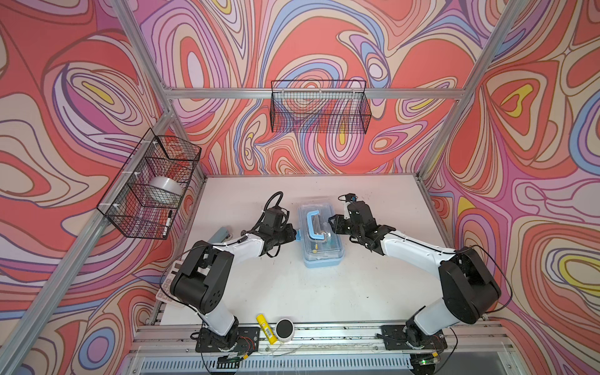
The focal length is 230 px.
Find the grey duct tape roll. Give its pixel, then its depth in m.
(169, 184), 0.751 m
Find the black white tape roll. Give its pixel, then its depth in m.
(285, 329), 0.721 m
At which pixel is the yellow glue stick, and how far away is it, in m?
(261, 318), 0.772 m
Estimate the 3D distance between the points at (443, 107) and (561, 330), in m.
0.837
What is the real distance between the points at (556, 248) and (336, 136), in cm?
83.8
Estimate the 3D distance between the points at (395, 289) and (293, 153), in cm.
76.5
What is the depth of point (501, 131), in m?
0.772
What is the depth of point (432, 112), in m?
1.011
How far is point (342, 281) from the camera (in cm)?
87.8
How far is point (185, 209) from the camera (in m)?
1.109
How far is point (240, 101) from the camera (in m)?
0.974
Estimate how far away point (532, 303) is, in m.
0.668
